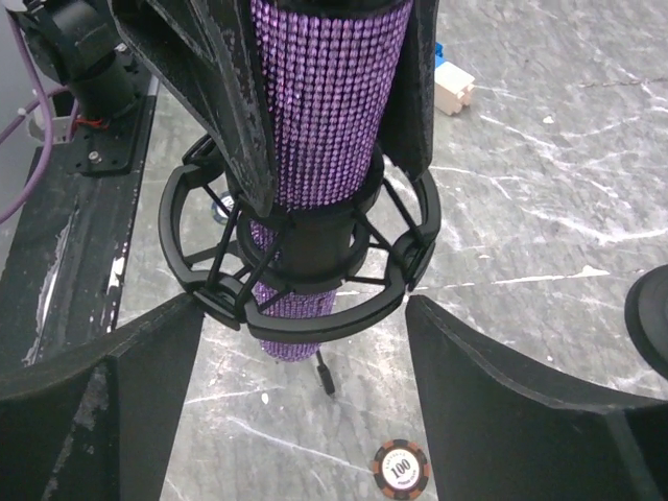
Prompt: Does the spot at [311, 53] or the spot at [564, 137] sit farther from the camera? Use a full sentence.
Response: Between the spot at [311, 53] and the spot at [564, 137], the one lying at greater depth is the spot at [564, 137].

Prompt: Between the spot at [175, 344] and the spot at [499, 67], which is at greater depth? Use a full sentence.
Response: For the spot at [175, 344] versus the spot at [499, 67], the deeper object is the spot at [499, 67].

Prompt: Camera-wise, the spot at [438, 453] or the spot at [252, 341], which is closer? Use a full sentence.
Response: Comparing how far the spot at [438, 453] and the spot at [252, 341] are from the camera, the nearer is the spot at [438, 453].

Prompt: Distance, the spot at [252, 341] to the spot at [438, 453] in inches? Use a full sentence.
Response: Measured in 3D, the distance from the spot at [252, 341] to the spot at [438, 453] is 11.2 in.

